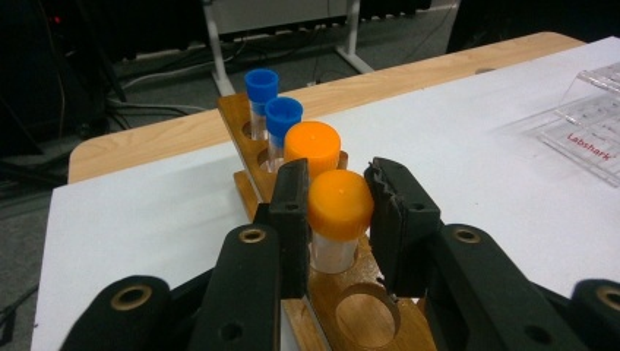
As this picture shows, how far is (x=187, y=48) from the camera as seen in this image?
6.335 feet

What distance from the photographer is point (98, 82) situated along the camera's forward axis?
4.365 ft

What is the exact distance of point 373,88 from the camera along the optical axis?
0.436m

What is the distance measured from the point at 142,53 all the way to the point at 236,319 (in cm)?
216.1

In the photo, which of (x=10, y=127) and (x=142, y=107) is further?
(x=142, y=107)

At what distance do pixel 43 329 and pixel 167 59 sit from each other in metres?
1.937

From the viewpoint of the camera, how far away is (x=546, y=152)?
1.017 feet

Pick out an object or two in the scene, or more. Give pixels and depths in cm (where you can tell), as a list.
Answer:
- orange-capped tube (341, 208): 8.5 cm
- wooden rack (370, 312)

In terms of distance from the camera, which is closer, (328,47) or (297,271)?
(297,271)

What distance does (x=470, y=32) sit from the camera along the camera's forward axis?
4.641ft

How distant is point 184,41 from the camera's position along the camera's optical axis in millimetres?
1905

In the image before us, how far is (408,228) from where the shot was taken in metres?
0.072

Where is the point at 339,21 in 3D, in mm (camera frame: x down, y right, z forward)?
(-1065, 206, 2175)

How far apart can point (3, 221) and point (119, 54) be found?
1142 mm

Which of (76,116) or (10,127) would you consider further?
(76,116)

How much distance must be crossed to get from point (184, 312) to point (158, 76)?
1.916 m

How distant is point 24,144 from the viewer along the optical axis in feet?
3.602

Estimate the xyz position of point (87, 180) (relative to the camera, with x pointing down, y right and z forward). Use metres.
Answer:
(0.004, -0.200, 0.283)
